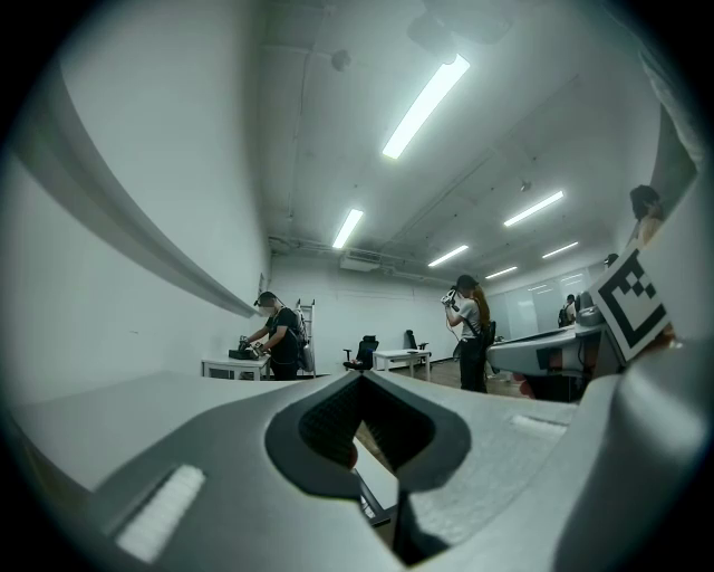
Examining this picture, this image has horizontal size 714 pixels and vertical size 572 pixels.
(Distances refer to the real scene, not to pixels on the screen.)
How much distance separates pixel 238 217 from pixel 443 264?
5.781 m

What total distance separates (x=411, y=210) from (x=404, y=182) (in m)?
0.737

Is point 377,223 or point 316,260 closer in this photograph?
point 377,223

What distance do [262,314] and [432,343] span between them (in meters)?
4.869

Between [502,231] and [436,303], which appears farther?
[436,303]

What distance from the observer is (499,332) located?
525.5 cm

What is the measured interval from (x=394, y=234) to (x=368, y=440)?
3842 mm

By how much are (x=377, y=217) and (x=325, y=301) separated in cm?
231.9

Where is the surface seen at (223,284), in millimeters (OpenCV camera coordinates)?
(-1303, -38, 1381)

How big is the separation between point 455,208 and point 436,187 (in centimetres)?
97.6

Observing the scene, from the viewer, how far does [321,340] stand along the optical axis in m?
3.830

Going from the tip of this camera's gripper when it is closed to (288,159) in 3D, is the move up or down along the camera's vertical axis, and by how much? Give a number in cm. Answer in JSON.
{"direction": "up", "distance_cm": 175.5}

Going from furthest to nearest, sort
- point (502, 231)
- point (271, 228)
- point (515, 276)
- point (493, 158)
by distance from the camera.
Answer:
point (515, 276) → point (502, 231) → point (271, 228) → point (493, 158)

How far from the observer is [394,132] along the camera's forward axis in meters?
1.267

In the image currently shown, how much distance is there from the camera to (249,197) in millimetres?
1772

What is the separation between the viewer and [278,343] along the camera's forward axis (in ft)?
5.607

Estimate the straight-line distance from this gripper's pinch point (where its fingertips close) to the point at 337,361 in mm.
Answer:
4106

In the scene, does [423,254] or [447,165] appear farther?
[423,254]

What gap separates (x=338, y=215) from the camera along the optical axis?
316.8cm

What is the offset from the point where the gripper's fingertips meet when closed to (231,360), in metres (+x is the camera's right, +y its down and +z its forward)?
(-1.262, 0.659, 1.254)

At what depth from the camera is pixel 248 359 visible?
1.557 meters

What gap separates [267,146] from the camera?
5.179 ft

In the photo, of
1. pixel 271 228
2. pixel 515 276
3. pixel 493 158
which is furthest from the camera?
pixel 515 276

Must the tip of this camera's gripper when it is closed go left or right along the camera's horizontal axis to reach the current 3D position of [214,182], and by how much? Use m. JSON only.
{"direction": "left", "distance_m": 1.102}

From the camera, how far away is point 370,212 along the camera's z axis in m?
3.152

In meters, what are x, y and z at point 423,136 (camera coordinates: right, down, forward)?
(0.824, -1.925, 1.640)

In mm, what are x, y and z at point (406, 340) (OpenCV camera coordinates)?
(1404, 1516, 4704)
